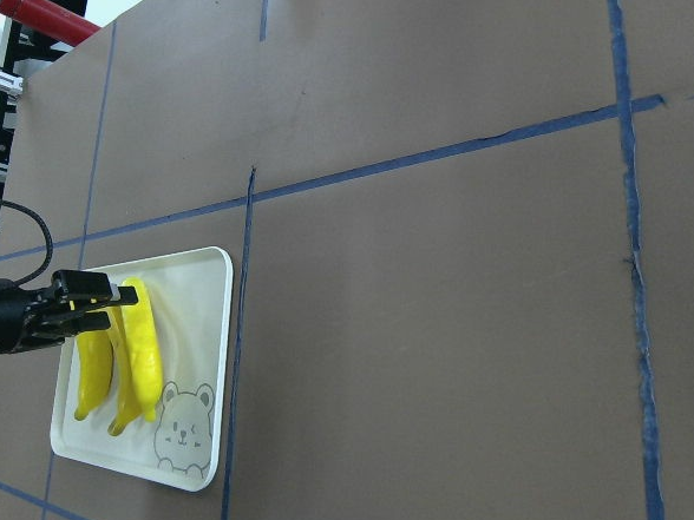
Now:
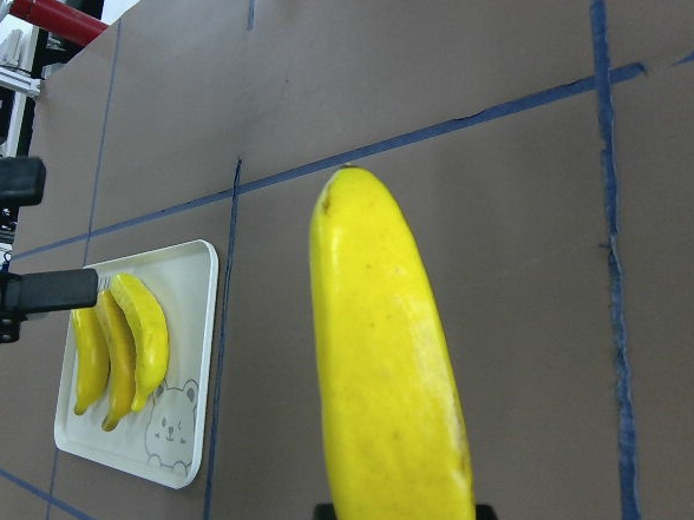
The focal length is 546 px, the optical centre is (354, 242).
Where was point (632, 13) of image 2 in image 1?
[650, 49]
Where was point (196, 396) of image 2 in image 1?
[211, 401]
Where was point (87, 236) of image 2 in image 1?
[82, 239]
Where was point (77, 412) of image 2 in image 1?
[78, 417]
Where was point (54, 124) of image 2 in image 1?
[41, 124]
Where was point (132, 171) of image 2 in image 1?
[133, 175]
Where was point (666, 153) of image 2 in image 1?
[684, 178]
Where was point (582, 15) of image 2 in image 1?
[603, 48]
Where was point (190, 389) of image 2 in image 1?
[204, 394]
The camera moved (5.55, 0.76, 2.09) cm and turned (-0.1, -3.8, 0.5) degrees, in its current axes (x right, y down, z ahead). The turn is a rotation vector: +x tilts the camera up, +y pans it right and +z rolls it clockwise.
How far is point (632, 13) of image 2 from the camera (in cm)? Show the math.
In image 1: (650, 49)
Lens distortion: small
Corrected for the turn = (650, 49) rotated by (0.1, 3.8, -0.5) degrees = (697, 37)
Parallax in x = 697 - 632 = 65 px
Pixels from centre = 697 - 354 = 343 px
Depth = (focal length · move right - pixels from centre · move ahead) / parallax = (546 · 5.55 - 343 · 2.09) / 65 = (3030.3 - 716.87) / 65 = 2313.43 / 65 = 35.6 cm
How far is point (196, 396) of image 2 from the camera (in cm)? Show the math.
In image 1: (211, 401)
Lens distortion: small
Corrected for the turn = (211, 401) rotated by (0.1, 3.8, -0.5) degrees = (251, 399)
Parallax in x = 251 - 196 = 55 px
Pixels from centre = 251 - 354 = -103 px
Depth = (focal length · move right - pixels from centre · move ahead) / parallax = (546 · 5.55 - (-103) · 2.09) / 55 = (3030.3 - (-215.27)) / 55 = 3245.57 / 55 = 59.0 cm
